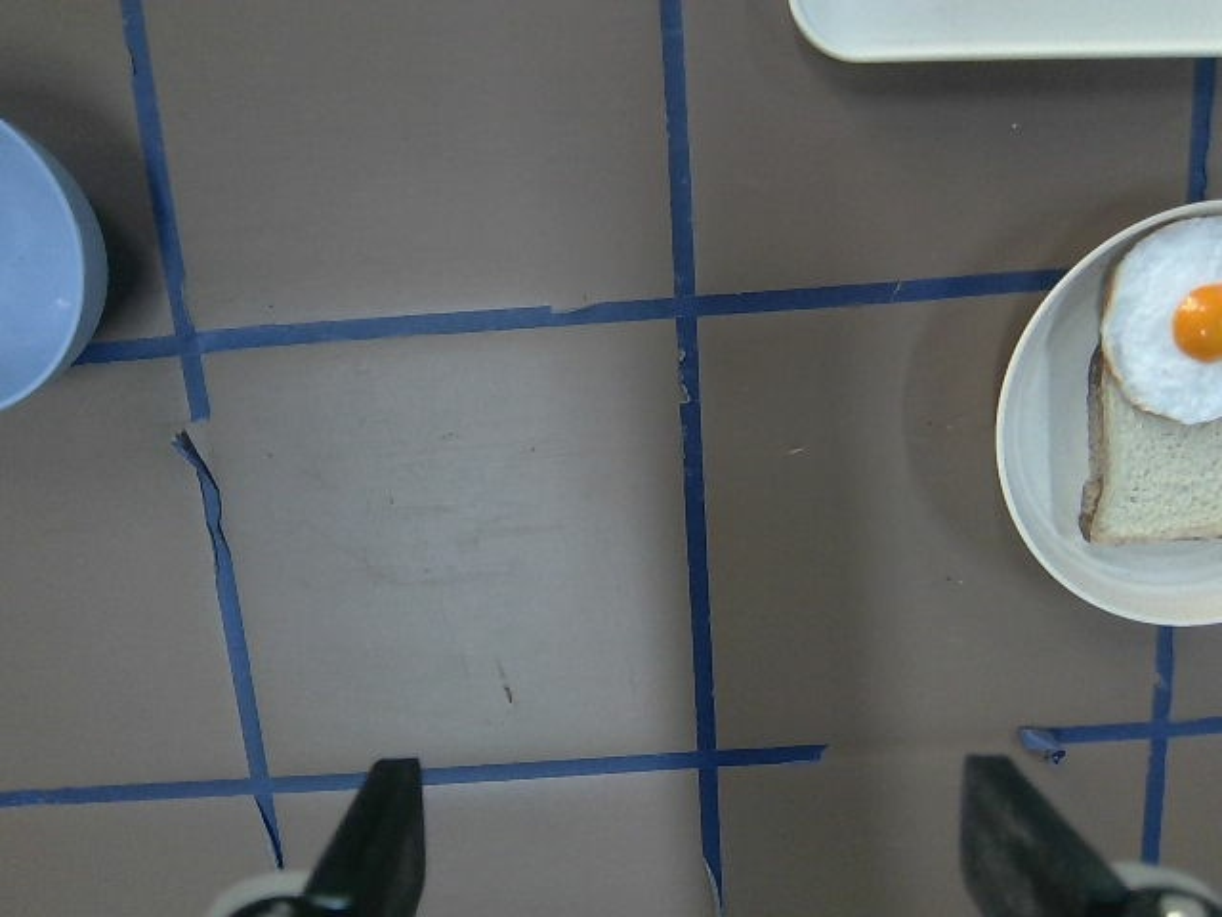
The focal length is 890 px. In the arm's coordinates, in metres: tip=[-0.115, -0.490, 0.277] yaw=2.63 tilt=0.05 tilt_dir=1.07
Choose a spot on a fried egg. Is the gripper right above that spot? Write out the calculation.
Fried egg: pixel (1159, 333)
Where the gripper would land: (644, 481)
Error right in the image ~ 0.232 m
Error up in the image ~ 0.069 m
Image right, in the arm's axes = (cos(yaw), sin(yaw)) = (cos(2.63), sin(2.63)) = (-0.872, 0.490)
Image up, in the arm's axes = (-sin(yaw), cos(yaw)) = (-0.490, -0.872)
Move = error right * image right + error up * image up = 0.232 * (-0.872, 0.490) + 0.069 * (-0.490, -0.872) = (-0.236, 0.054) m
New position = tip + move = (-0.115, -0.490) + (-0.236, 0.054) = (-0.351, -0.436) m
Length of the move = sqrt((-0.236)**2 + 0.054**2) = 0.242 m
Lined up (within 0.02 m)? 0.242 >= 0.02, so no
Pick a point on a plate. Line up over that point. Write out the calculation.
Plate: pixel (1156, 583)
Where the gripper would land: (644, 481)
Error right in the image ~ 0.255 m
Error up in the image ~ -0.055 m
Image right, in the arm's axes = (cos(yaw), sin(yaw)) = (cos(2.63), sin(2.63)) = (-0.872, 0.490)
Image up, in the arm's axes = (-sin(yaw), cos(yaw)) = (-0.490, -0.872)
Move = error right * image right + error up * image up = 0.255 * (-0.872, 0.490) + (-0.055) * (-0.490, -0.872) = (-0.195, 0.173) m
New position = tip + move = (-0.115, -0.490) + (-0.195, 0.173) = (-0.310, -0.317) m
Length of the move = sqrt((-0.195)**2 + 0.173**2) = 0.261 m
Lined up before the move (within 0.02 m)? 0.261 >= 0.02, so no
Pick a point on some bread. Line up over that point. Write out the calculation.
Bread: pixel (1152, 488)
Where the gripper would land: (644, 481)
Error right in the image ~ 0.241 m
Error up in the image ~ -0.004 m
Image right, in the arm's axes = (cos(yaw), sin(yaw)) = (cos(2.63), sin(2.63)) = (-0.872, 0.490)
Image up, in the arm's axes = (-sin(yaw), cos(yaw)) = (-0.490, -0.872)
Move = error right * image right + error up * image up = 0.241 * (-0.872, 0.490) + (-0.004) * (-0.490, -0.872) = (-0.208, 0.122) m
New position = tip + move = (-0.115, -0.490) + (-0.208, 0.122) = (-0.323, -0.368) m
Length of the move = sqrt((-0.208)**2 + 0.122**2) = 0.241 m
Lined up before the move (within 0.02 m)? 0.241 >= 0.02, so no
